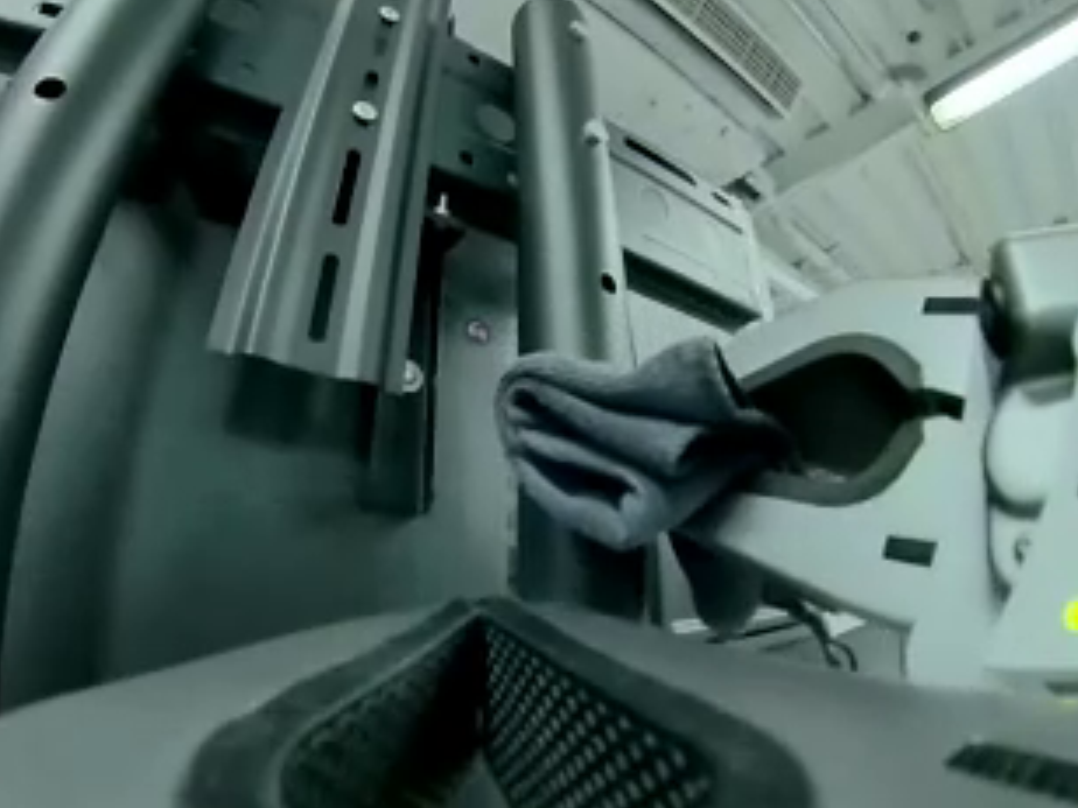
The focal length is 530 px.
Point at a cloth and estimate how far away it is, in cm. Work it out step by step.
Pixel: (617, 449)
Opposite edges: (596, 364), (689, 520)
Size in pixels = √((689 - 596)² + (520 - 364)²) = 182 px
Actual size ≈ 4.8 cm
Distance = focal length × actual size / size in pixels = 530 × 4.8 / 182 = 14.0 cm
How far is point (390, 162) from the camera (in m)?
0.243
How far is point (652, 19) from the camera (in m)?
1.375
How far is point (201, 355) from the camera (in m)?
0.218
